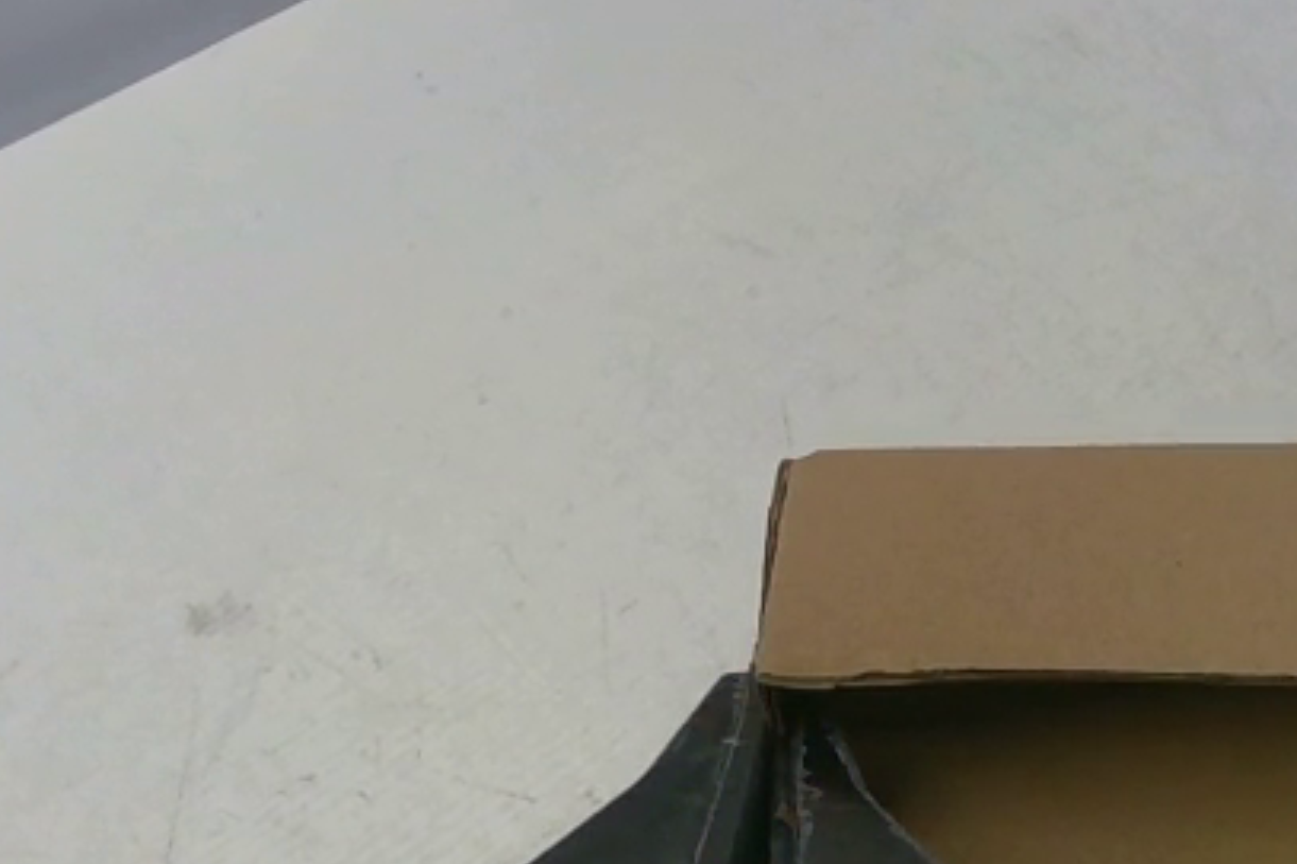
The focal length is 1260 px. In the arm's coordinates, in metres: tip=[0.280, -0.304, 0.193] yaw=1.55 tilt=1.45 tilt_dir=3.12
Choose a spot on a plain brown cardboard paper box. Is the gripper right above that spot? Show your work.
Plain brown cardboard paper box: at (1257, 798)
Where the gripper would land: (773, 716)
Error right in the image ≈ 0.059 m
Error up in the image ≈ -0.006 m
Image right, in the arm's axes = (cos(yaw), sin(yaw)) = (cos(1.55), sin(1.55)) = (0.021, 1.000)
Image up, in the arm's axes = (-sin(yaw), cos(yaw)) = (-1.000, 0.021)
Move = error right * image right + error up * image up = 0.059 * (0.021, 1.000) + (-0.006) * (-1.000, 0.021) = (0.007, 0.059) m
New position = tip + move = (0.280, -0.304) + (0.007, 0.059) = (0.287, -0.245) m
Length of the move = sqrt(0.007^2 + 0.059^2) = 0.059 m
Lined up (within 0.02 m)? 0.059 >= 0.02, so no
